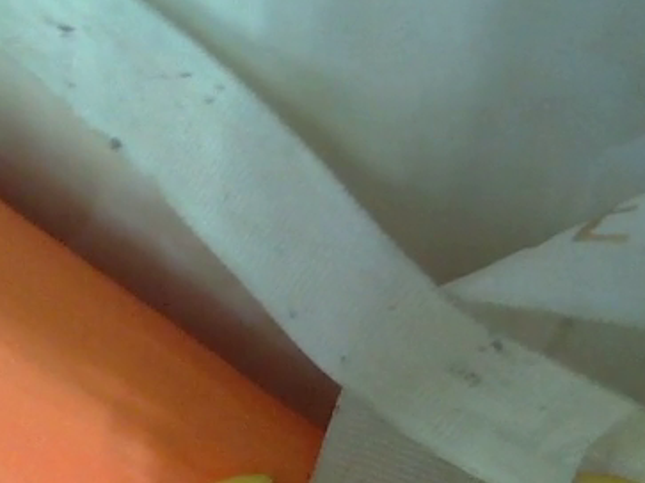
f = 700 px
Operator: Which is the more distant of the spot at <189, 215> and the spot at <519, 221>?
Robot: The spot at <189, 215>.
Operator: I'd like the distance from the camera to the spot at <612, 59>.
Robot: Roughly 71 mm.
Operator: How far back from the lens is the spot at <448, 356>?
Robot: Roughly 92 mm.
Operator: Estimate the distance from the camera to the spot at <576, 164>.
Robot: Roughly 79 mm.
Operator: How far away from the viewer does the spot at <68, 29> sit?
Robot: Roughly 104 mm.
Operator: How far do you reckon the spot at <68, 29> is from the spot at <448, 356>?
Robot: Roughly 70 mm.
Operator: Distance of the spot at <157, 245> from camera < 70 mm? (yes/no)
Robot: No.
